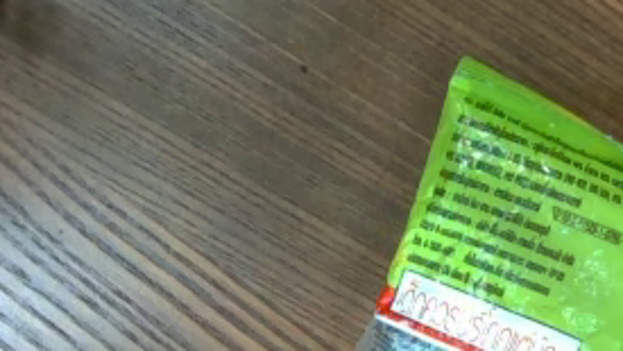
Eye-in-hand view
- the spot at column 463, row 297 range from camera (millimetres): 189
- the spot at column 383, row 93 z-depth (millimetres): 208
- distance camera to the spot at column 445, row 143 (millimetres): 194
